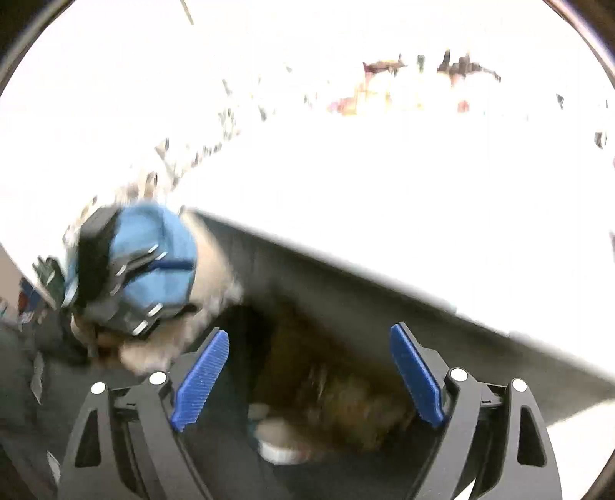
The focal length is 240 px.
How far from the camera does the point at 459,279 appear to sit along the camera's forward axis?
0.423 feet

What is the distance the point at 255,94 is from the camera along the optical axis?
132.8cm

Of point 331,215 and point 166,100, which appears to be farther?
point 166,100

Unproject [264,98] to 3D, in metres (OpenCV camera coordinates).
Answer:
(-0.328, -1.233, 1.383)

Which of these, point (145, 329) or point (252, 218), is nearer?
point (145, 329)

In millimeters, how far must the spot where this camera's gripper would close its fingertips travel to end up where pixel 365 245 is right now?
79

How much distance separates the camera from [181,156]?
1.141 m

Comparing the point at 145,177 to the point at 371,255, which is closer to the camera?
the point at 371,255

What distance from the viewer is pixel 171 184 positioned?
1.162 meters

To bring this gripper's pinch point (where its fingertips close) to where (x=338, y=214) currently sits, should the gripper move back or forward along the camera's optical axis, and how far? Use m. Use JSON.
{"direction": "forward", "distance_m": 0.077}

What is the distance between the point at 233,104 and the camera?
49.20 inches

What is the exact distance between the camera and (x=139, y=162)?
1.012m

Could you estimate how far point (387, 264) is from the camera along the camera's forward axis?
156mm

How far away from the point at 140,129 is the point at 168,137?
261 millimetres

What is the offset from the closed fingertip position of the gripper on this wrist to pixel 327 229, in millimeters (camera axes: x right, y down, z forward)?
(14, -68, 67)

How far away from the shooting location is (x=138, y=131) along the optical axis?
101.2 cm

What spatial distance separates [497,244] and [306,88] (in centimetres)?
209.1

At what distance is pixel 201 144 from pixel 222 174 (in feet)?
3.690

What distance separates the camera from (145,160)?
1.025 m

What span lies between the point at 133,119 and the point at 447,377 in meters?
1.742

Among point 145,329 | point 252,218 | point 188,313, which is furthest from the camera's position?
point 252,218

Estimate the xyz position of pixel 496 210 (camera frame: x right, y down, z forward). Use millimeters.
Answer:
(162, -49, 154)

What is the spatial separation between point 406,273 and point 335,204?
10.2 cm

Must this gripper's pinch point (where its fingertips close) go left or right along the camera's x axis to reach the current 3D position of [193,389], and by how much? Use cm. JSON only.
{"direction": "left", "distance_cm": 4.2}

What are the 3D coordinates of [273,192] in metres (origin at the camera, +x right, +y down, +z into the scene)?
(-0.043, -0.089, 0.270)

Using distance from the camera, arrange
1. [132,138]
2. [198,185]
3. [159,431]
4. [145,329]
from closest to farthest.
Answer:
[159,431] < [145,329] < [198,185] < [132,138]

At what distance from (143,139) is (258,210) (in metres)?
1.482
